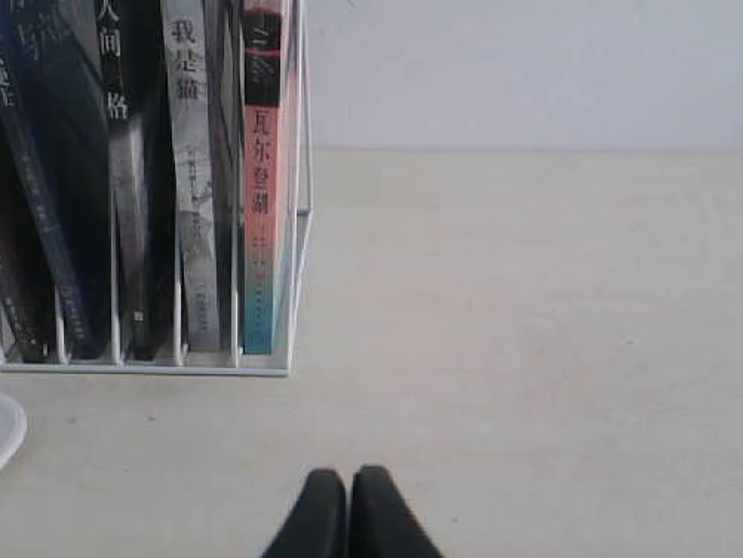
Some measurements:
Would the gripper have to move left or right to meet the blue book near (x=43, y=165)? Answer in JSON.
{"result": "left"}
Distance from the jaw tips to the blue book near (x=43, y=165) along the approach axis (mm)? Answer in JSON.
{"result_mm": 258}
